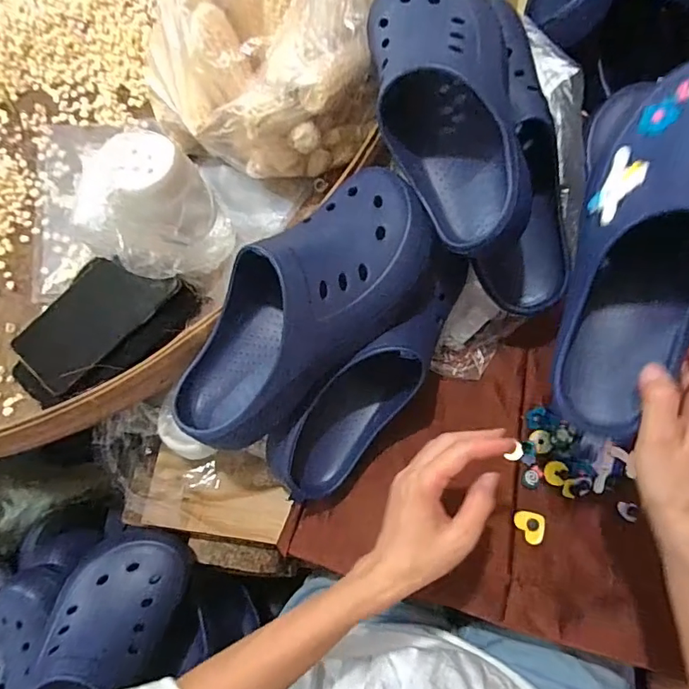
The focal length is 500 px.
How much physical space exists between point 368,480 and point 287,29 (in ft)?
1.437

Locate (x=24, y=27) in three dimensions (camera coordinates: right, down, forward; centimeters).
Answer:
(-40.2, -39.5, 69.6)

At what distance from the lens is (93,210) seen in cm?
45.5

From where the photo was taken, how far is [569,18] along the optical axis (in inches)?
22.39

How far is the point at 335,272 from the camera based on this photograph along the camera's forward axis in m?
0.413

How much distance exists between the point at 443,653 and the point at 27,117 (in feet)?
2.618

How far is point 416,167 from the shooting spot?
47.7 centimetres

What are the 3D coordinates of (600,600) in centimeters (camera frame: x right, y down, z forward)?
(25.0, 25.1, 45.6)

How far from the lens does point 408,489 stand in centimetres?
35.3

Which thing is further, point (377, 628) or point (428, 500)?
point (377, 628)

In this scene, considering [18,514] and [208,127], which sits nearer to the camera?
[208,127]

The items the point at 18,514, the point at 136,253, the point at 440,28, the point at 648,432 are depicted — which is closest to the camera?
the point at 648,432

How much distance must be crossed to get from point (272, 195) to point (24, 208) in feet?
0.969

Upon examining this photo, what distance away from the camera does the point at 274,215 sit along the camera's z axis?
1.984ft

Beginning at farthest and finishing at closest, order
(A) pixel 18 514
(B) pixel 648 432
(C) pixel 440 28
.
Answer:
(A) pixel 18 514, (C) pixel 440 28, (B) pixel 648 432

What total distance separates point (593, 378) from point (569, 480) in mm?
150

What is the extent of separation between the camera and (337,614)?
13.92 inches

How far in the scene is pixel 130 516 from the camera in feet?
1.739

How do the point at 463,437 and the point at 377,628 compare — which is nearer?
the point at 463,437

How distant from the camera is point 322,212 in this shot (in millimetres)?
449

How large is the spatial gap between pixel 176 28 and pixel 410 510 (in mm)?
484

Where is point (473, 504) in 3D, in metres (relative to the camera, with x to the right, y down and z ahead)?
(0.097, 0.121, 0.361)

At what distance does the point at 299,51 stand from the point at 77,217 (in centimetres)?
24.4
